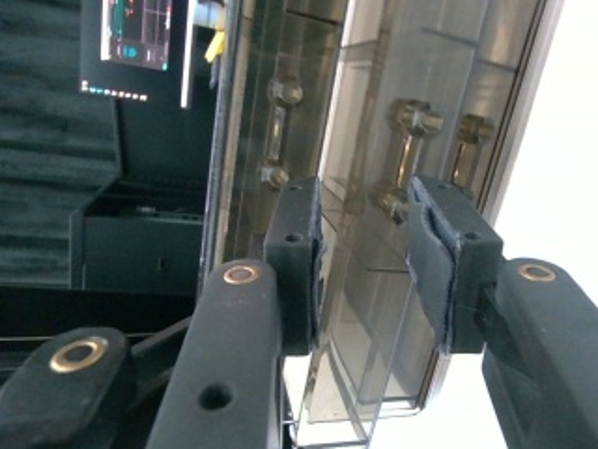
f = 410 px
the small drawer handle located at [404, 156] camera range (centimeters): 13
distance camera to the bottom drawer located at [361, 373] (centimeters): 15
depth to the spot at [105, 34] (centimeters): 125
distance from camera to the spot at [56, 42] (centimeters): 138
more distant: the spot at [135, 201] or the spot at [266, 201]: spot at [135, 201]
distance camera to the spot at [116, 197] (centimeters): 127
